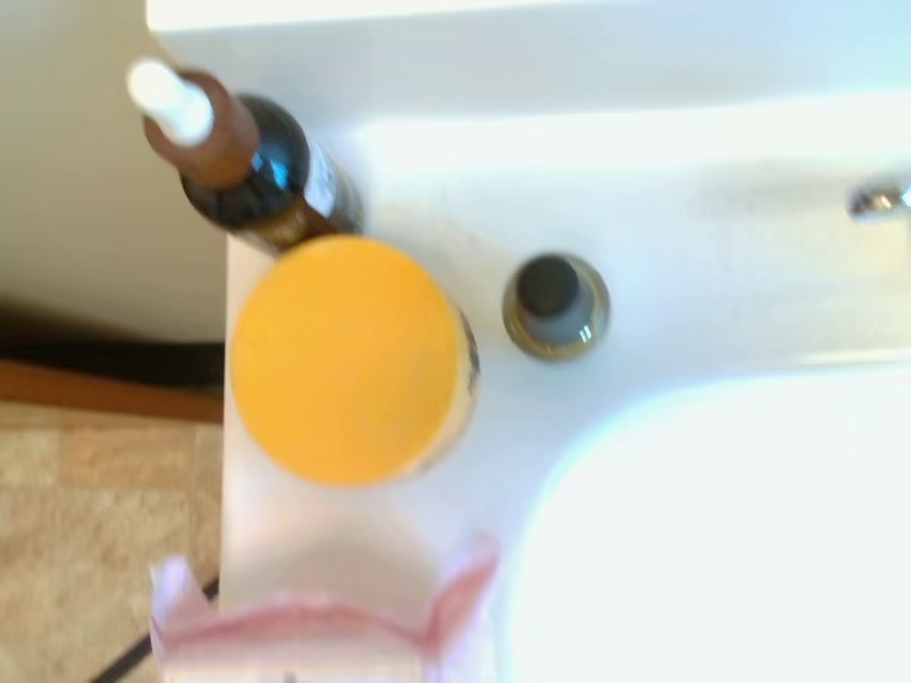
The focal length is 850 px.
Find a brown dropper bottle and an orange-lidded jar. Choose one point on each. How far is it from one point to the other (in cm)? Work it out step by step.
Brown dropper bottle: pixel (245, 154), depth ≈ 22.4 cm
Orange-lidded jar: pixel (346, 356), depth ≈ 24.7 cm
Difference across the image ≈ 5.8 cm
Depth difference = 24.7 − 22.4 = 2.3 cm
Straight-line distance = √(difference across the image² + depth difference²) = √(5.8² + 2.3²) = 6.2 cm
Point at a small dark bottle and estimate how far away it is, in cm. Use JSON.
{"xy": [555, 303], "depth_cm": 24.3}
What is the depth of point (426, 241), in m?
0.300
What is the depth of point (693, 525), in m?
0.278
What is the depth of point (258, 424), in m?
0.248
